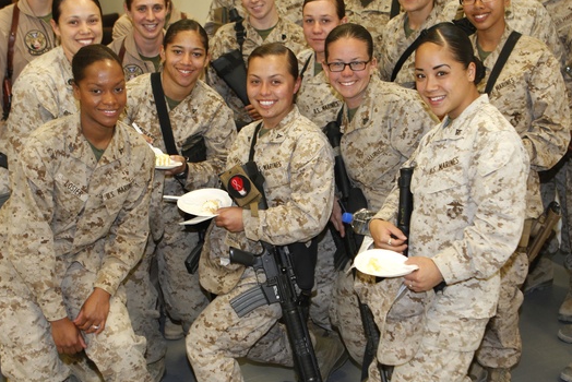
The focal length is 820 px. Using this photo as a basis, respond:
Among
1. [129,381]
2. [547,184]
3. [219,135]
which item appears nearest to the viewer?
[129,381]

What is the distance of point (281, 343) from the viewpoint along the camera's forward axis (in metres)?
3.59

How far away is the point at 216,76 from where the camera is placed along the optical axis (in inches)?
167

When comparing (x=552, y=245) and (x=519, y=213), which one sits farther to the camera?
(x=552, y=245)

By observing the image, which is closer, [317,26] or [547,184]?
[317,26]

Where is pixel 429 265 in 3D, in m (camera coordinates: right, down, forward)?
(0.43, 0.23, 2.45)

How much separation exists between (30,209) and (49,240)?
0.44ft

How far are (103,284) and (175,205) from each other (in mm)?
779

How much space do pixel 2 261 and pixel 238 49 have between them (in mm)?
1746

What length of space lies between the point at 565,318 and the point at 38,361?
2.71 m

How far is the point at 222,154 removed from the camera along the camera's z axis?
3.66 meters

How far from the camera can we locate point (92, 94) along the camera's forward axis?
9.45 ft

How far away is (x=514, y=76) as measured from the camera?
3.34 metres

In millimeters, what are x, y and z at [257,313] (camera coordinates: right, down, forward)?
(-110, 468, 3097)

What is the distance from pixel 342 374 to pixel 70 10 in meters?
2.05

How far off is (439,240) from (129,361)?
4.12ft

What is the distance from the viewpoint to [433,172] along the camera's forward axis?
99.8 inches

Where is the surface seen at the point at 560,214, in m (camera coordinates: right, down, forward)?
(1.61, 0.14, 4.73)

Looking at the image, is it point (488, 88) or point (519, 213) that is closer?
point (519, 213)

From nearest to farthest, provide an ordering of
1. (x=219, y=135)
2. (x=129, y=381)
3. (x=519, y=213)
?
1. (x=519, y=213)
2. (x=129, y=381)
3. (x=219, y=135)

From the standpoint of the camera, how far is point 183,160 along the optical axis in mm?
3471

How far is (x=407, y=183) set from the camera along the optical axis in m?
2.65

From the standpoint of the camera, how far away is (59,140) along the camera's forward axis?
2920mm
